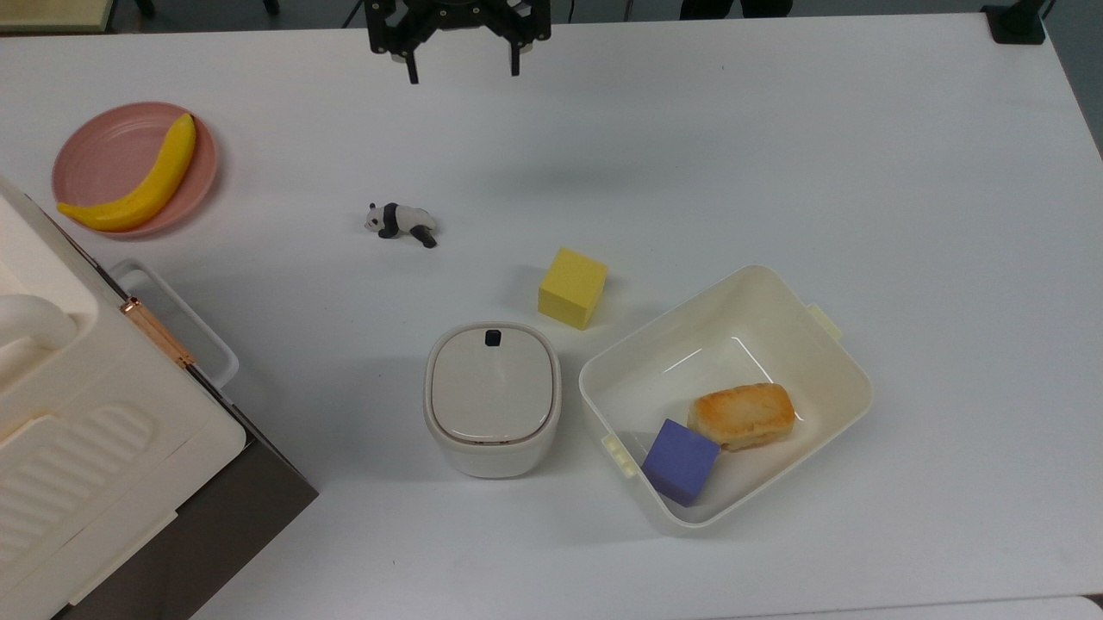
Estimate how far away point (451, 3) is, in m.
0.556
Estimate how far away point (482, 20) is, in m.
0.600
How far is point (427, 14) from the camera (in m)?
0.596
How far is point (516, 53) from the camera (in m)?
0.653
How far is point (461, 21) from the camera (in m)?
0.609
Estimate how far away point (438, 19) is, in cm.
59.3
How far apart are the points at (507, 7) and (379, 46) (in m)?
0.110
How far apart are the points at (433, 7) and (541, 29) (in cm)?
9.1
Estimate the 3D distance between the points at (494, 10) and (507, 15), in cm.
2.2
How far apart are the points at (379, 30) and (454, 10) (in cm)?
6.2
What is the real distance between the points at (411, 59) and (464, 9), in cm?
7.2
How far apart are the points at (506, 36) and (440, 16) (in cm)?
6.3
